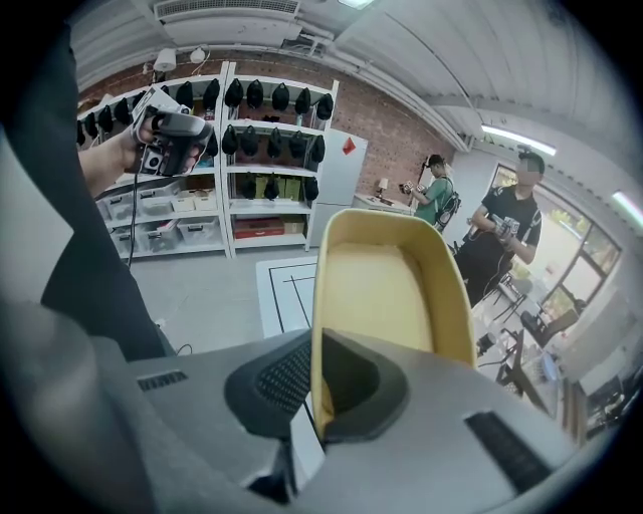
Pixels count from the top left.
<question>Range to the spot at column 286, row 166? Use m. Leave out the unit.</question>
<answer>1.66</answer>
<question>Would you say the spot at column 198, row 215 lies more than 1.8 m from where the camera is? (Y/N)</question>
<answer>N</answer>
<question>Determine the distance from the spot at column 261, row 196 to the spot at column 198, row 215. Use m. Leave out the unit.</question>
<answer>0.71</answer>
